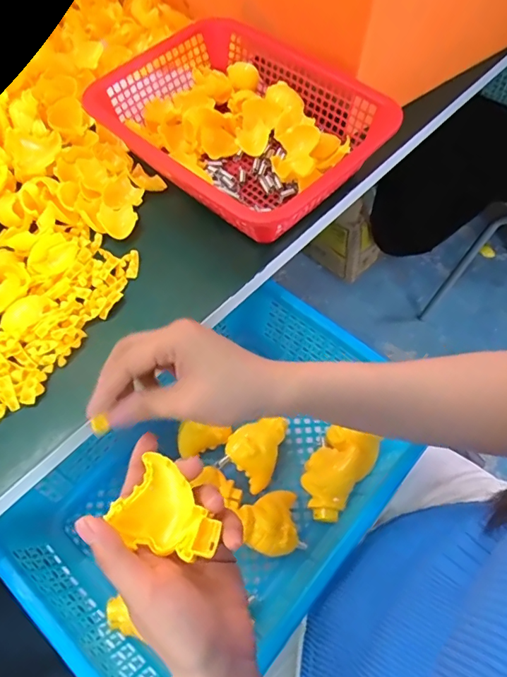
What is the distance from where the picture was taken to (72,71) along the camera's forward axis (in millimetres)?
608

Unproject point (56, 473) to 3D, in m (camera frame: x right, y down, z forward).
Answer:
(-0.189, 0.129, 0.455)

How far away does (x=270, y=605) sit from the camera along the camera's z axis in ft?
1.37

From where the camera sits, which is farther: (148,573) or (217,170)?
(217,170)

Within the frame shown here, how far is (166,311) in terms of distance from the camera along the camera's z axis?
1.557 ft

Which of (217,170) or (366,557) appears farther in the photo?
(217,170)

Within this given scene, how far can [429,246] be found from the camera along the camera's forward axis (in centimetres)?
116.2

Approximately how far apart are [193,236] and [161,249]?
0.118 feet

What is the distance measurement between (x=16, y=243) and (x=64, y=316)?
9.7cm

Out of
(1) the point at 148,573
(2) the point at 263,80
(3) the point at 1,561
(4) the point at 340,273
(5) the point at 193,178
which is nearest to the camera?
(1) the point at 148,573

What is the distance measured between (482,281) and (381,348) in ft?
1.38

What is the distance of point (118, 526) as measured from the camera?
281mm

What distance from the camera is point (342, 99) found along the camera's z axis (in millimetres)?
514

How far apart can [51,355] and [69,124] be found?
0.31 metres

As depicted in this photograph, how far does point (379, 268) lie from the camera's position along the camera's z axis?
1.45m

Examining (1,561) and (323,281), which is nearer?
(1,561)

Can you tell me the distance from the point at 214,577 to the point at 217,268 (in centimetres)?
29.5

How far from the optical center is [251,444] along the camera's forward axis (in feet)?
1.50

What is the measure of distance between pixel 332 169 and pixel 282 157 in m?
0.07

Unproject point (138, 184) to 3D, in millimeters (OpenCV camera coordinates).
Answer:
(-125, -167, 518)

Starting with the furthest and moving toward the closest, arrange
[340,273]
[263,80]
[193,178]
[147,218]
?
[340,273]
[263,80]
[147,218]
[193,178]

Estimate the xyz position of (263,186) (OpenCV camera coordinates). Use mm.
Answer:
(11, -164, 515)

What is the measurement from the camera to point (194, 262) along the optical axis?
486 millimetres
